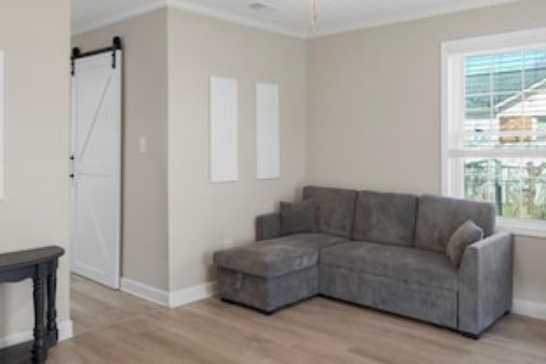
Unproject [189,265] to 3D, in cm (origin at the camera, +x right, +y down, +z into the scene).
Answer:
(-72, 71, 462)

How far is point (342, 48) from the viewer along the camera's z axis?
17.2ft

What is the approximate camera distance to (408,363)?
10.9 feet

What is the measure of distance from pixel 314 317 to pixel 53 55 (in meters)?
2.79

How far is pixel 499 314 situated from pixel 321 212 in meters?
1.88

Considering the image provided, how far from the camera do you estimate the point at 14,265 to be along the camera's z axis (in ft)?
10.4

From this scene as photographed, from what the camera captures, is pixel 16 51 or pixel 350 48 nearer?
pixel 16 51

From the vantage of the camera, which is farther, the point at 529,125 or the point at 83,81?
the point at 83,81

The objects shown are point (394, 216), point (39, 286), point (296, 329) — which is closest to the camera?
point (39, 286)

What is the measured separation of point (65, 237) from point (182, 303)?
3.97 ft

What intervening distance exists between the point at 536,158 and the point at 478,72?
88 centimetres

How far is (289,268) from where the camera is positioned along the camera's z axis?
14.2 feet

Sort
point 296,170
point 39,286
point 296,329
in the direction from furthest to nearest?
point 296,170 > point 296,329 > point 39,286

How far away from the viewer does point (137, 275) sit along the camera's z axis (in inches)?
189

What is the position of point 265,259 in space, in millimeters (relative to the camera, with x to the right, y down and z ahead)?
(-56, 619, 4236)

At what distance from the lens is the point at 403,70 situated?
4751mm

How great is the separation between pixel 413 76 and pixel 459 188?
3.64 ft

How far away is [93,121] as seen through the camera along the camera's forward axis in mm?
5172

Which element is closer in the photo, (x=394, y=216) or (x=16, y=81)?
(x=16, y=81)

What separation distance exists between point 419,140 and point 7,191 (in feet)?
11.1

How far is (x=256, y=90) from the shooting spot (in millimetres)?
5096

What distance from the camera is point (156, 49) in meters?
4.42

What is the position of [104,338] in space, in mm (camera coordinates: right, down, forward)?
(-1197, 1102, 3819)
